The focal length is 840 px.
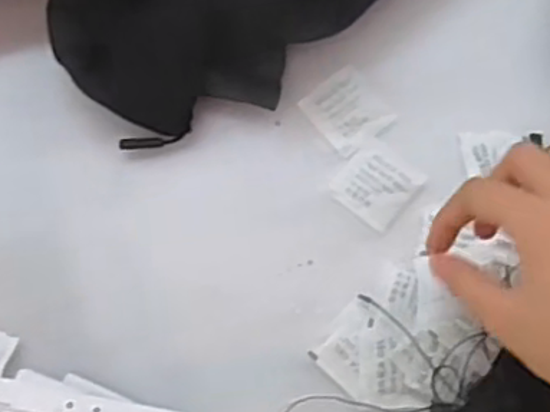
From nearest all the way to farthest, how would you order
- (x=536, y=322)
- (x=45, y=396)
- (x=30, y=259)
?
(x=536, y=322) < (x=45, y=396) < (x=30, y=259)

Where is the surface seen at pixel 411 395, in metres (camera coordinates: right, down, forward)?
(0.067, 0.094, 0.415)

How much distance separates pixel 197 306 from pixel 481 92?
0.199 meters

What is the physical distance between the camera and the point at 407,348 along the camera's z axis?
1.373 feet

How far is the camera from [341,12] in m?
0.483

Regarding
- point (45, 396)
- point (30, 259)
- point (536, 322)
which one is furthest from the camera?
point (30, 259)

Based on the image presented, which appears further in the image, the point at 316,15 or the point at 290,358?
the point at 316,15

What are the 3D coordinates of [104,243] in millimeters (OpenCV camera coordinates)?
(-91, 20, 450)

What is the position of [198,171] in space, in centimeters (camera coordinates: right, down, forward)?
(-4.2, -1.9, 46.3)

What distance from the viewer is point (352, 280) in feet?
1.441

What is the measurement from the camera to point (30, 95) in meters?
0.471

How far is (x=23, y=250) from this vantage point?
1.469 feet

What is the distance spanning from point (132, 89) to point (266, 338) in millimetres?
156

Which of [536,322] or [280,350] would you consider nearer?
[536,322]

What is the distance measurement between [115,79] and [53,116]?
3.9 centimetres

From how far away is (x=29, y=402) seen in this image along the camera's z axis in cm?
40.4

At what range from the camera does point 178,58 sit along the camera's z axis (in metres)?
0.479

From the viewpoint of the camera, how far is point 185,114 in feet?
1.544

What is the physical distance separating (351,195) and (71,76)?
166 mm

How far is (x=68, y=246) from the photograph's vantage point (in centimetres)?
44.9

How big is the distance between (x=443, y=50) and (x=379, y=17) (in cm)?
4.1

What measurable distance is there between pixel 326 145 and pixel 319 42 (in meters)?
0.063
